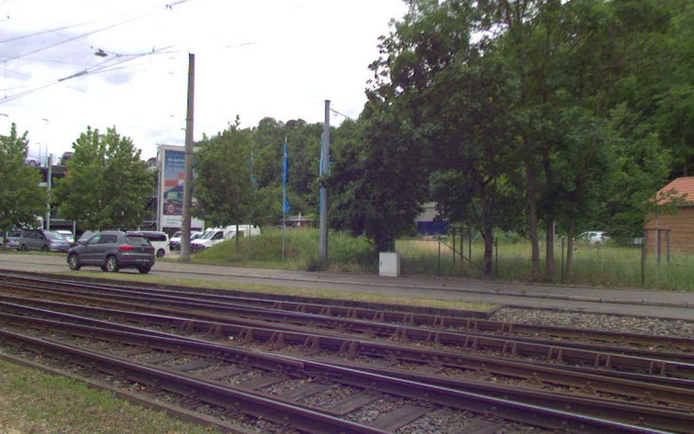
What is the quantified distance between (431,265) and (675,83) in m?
38.1

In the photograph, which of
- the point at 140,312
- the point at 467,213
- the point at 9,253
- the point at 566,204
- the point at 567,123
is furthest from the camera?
the point at 9,253

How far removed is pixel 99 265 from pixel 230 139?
34.5ft

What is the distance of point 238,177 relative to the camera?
103ft

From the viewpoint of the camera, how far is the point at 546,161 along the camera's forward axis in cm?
2192

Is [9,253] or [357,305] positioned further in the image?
[9,253]

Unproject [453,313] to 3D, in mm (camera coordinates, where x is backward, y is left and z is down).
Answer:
(-11812, -2096, 1870)

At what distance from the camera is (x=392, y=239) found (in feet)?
88.0

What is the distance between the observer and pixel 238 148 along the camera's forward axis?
102 ft

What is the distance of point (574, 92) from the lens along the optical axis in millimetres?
21019

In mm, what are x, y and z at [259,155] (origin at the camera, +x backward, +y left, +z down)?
(-30239, 4653, -3143)

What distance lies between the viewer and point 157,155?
65.5 m

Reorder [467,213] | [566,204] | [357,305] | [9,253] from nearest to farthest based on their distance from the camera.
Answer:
1. [357,305]
2. [566,204]
3. [467,213]
4. [9,253]

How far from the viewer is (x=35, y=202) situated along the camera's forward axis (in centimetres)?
4329

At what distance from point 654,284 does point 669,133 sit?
3549 centimetres

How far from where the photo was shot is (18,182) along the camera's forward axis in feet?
142

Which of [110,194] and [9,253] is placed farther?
[9,253]

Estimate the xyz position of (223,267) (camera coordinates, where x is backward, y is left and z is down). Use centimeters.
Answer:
(-2922, 634, 250)

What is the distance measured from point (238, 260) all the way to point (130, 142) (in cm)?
1335

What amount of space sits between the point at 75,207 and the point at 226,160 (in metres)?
12.1

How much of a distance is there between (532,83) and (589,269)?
669cm

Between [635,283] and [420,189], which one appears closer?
[635,283]

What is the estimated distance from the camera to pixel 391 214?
26.6 m
